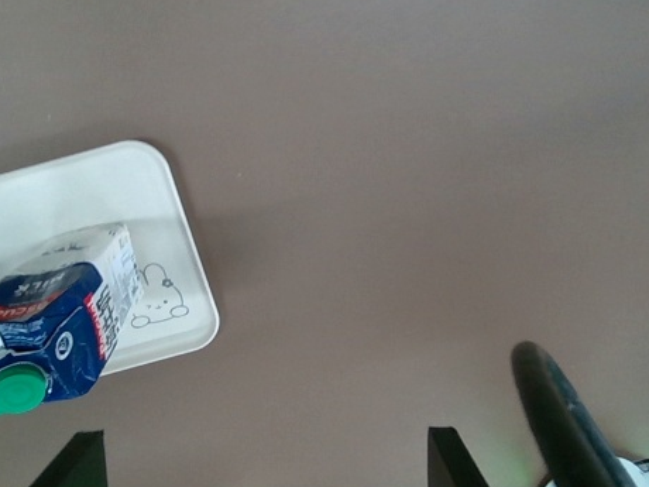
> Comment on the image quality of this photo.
The photo is a little soft and grainy, with muted, fairly even lighting.
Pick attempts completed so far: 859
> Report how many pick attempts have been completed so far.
859 pick attempts have been completed so far.
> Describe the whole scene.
A white tray with a line drawing of a bunny sits at the left on a plain brownish surface, with a blue and white carton with a green cap resting on it. Two dark gripper fingers show at the bottom edge, and a dark, curved object is at the lower right. The rest of the surface is mostly empty.
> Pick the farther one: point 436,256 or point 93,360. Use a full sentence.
Between point 436,256 and point 93,360, the one lying at greater depth is point 436,256.
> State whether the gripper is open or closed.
The gripper is open, with its two fingers spread apart.
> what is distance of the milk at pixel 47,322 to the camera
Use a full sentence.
The camera is separated from the milk at pixel 47,322 by 0.330 metres.
